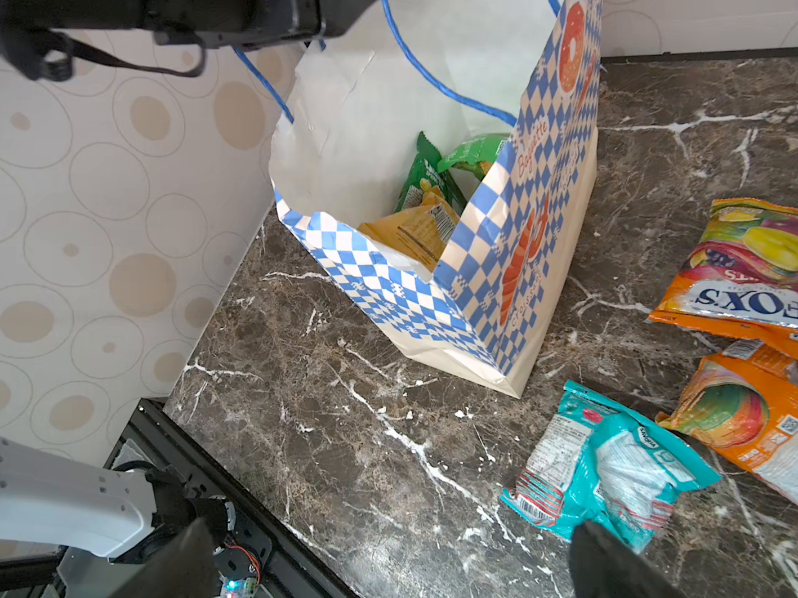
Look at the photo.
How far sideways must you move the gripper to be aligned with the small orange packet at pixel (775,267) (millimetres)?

right by 331 mm

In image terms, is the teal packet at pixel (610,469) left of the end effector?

no

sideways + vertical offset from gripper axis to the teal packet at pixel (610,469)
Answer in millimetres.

right by 189 mm, down by 162 mm

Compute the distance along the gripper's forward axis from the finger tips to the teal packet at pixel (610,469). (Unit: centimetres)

18.4 cm

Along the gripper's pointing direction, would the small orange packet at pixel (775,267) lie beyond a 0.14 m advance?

yes

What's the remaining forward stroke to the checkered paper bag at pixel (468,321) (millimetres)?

163 mm

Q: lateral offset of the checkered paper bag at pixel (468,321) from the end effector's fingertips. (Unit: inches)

right by 1.9 in

